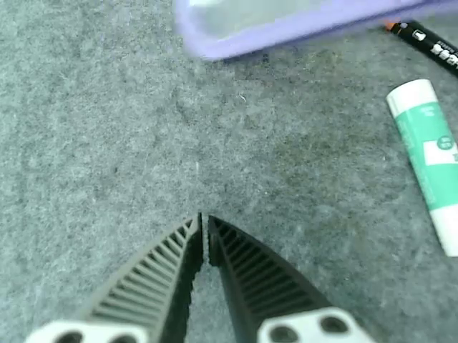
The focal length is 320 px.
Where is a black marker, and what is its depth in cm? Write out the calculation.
Position in the image: (432, 46)
Edges: (421, 52), (434, 32)
Size in pixels = √((434 − 421)² + (52 − 32)²) = 24 px
True size ≈ 1.2 cm
Distance = focal length × true size ÷ size in pixels = 320 × 1.2 ÷ 24 = 16.0 cm
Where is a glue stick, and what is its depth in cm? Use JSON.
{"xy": [426, 149], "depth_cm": 14.5}
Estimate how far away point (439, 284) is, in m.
0.144
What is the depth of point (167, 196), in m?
0.159
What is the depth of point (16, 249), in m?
0.154
